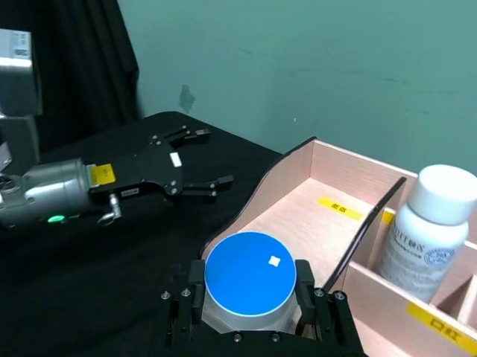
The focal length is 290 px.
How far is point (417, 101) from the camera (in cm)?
38.6
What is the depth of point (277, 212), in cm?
32.6
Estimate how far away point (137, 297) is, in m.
0.340
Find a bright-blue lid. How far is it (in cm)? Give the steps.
Location: (250, 271)
Edge pixels: (205, 274), (295, 274)
Size in the image = 295 − 205 = 90 px
Physical size ≈ 4.6 cm
Depth = focal length × physical size ÷ size in the image = 290 × 4.6 ÷ 90 = 14.8 cm
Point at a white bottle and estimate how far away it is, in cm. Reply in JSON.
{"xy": [429, 230], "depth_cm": 19.0}
